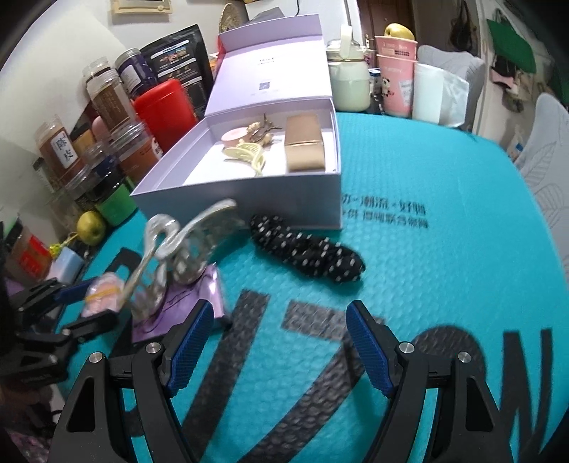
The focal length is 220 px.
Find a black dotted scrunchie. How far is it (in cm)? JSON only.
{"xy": [315, 256], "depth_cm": 15.1}
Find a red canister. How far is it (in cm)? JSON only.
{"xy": [166, 110], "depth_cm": 28.3}
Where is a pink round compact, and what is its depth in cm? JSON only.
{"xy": [232, 137], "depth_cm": 31.0}
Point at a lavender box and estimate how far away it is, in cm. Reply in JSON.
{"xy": [273, 69], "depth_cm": 30.5}
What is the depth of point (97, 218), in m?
0.249
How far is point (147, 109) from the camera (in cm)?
26.5
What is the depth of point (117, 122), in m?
0.232
